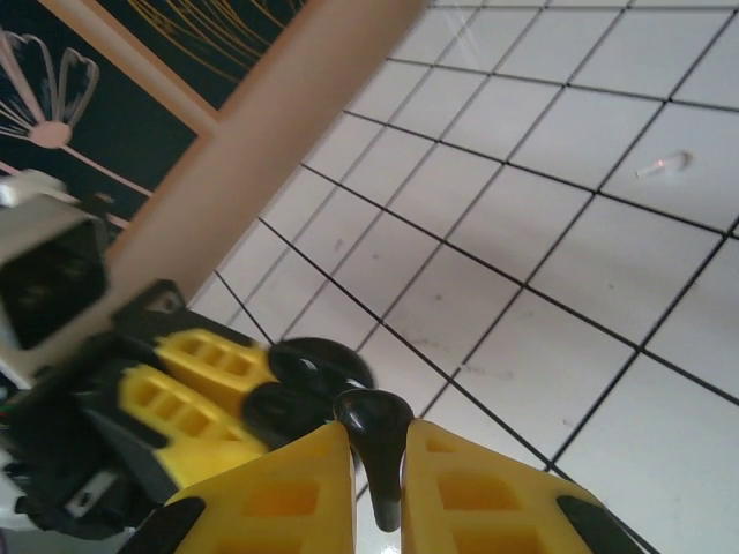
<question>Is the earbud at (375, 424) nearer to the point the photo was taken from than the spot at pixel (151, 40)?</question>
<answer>yep</answer>
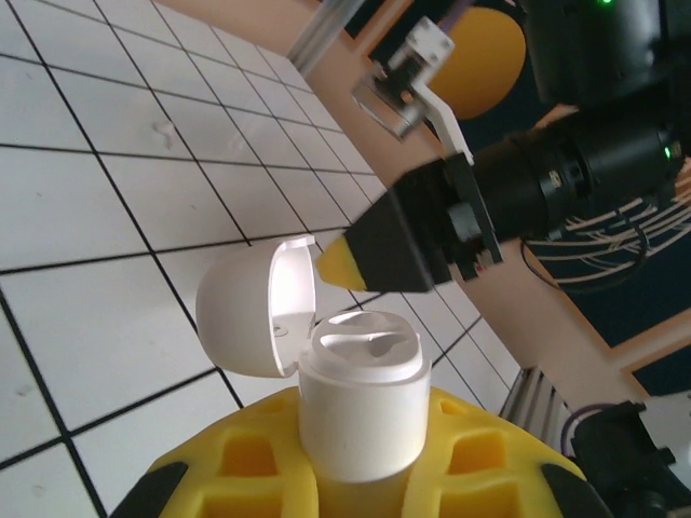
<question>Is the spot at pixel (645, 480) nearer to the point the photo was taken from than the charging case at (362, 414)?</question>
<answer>nope</answer>
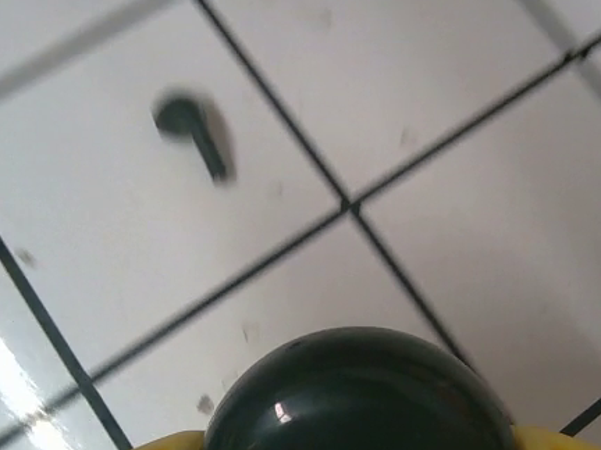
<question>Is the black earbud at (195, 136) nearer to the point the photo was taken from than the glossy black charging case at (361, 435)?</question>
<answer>nope</answer>
